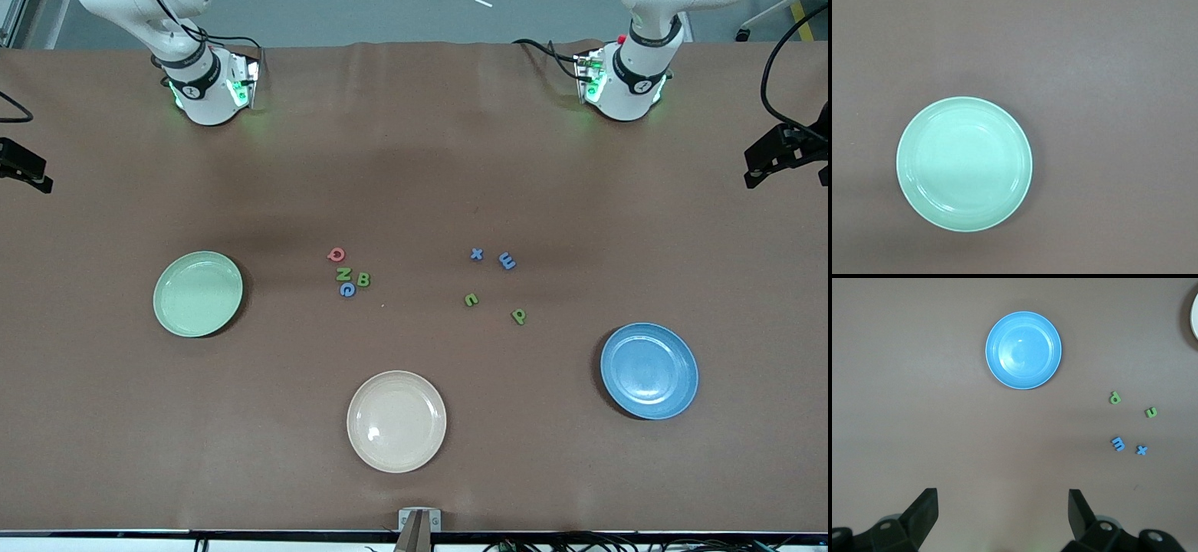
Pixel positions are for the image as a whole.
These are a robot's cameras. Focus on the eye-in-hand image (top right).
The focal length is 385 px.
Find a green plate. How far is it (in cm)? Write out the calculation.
Position in the image: (963, 163)
Opposite edges: (895, 164), (1032, 164)
Size in pixels = 1032 - 895 = 137 px
Actual size ≈ 19.9 cm
Distance from the camera = focal length * actual size / size in pixels = 385 * 19.9 / 137 = 55.9 cm
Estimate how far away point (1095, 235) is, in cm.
60.0
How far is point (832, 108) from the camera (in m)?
0.571
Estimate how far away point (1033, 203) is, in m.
0.592
